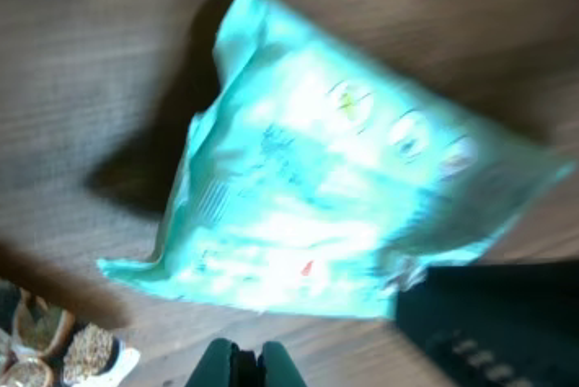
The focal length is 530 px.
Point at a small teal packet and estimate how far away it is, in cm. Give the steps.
Position in the image: (349, 185)
Endpoints: (268, 311), (405, 79)
Size in the image = sqrt((405 - 268)^2 + (311 - 79)^2) = 269 px
Actual size: about 7.4 cm
Depth = focal length * actual size / size in the image = 530 * 7.4 / 269 = 14.6 cm
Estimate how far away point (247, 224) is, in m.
0.132
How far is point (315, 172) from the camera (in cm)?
13.1
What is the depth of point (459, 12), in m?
0.135
